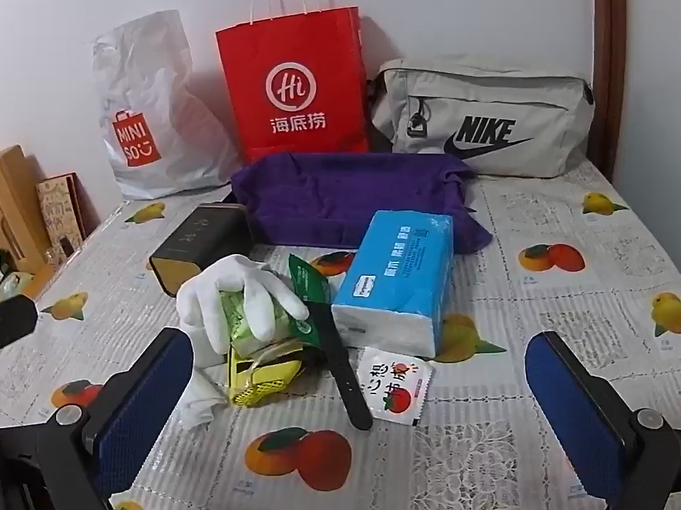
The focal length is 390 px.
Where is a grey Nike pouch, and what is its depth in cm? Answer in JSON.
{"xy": [512, 120], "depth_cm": 56.5}
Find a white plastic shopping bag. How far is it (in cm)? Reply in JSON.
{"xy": [165, 143], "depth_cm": 58.9}
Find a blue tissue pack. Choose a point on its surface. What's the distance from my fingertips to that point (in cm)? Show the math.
Where the fingertips would meet: pixel (363, 327), depth: about 12.9 cm
Blue tissue pack: pixel (388, 304), depth: about 31.9 cm
Forward = object depth - fingertip depth = 31.9 - 12.9 = 19.0 cm
Right of the fingertips: about 2.3 cm
Down from the fingertips: about 3.4 cm
Total distance = sqrt(forward^2 + right^2 + down^2) = sqrt(19.0^2 + 2.3^2 + 3.4^2) = 19.4 cm
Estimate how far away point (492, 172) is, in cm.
60.9
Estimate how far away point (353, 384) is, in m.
0.30
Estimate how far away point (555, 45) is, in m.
0.66
